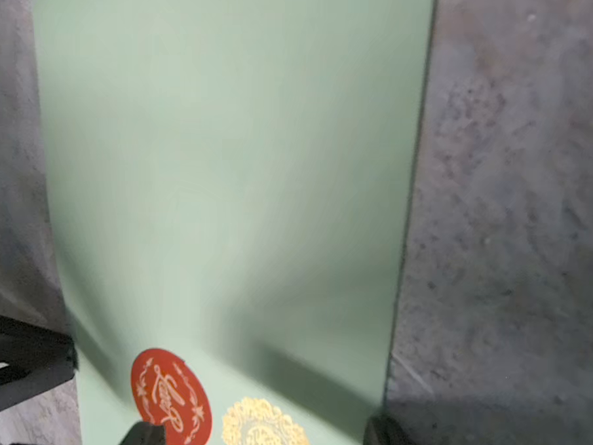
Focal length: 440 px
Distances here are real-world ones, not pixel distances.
Measured point to point, the spot at <280, 402> and the spot at <33, 29> are 11.1cm apart.
Along the optical axis, the spot at <33, 29> lies beyond the spot at <365, 270> by 2.1cm.
Along the camera's viewing axis, the spot at <280, 402> is 11.0cm out.
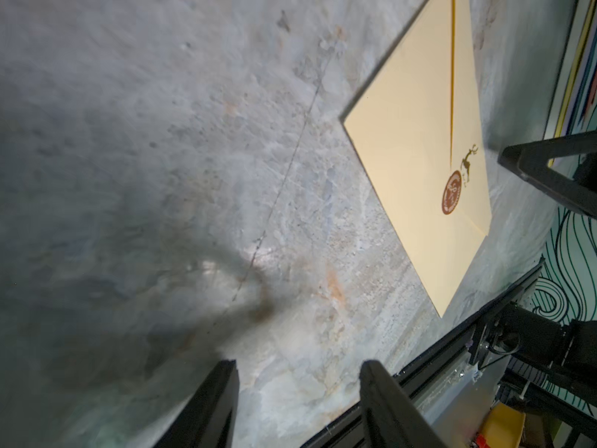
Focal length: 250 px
Measured point to point, the spot at <297, 371> and the spot at <358, 291> are 5.2cm apart.
Along the camera's viewing axis, the spot at <297, 371> is 12.8cm out.
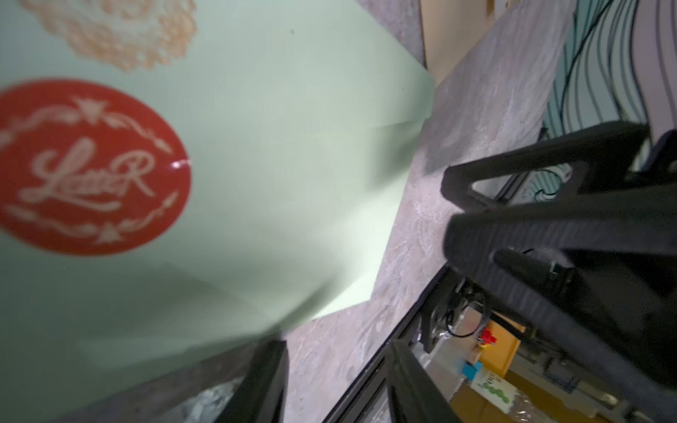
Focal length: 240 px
Measured point to point, the spot at <513, 48> and the spot at <432, 311> are 20.1cm apart.
Along the camera's viewing axis, the spot at <242, 259> is 7.4cm out.
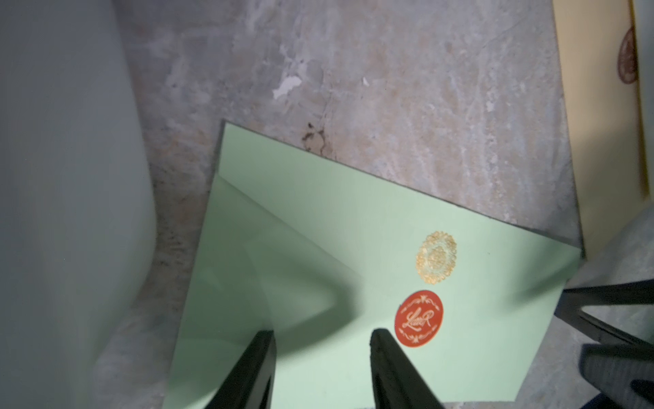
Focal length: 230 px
Measured point to point, the spot at <452, 301> and the spot at <413, 195> are 6.7cm apart.
Along the camera's viewing axis, the spot at <231, 331> is 9.4cm out.
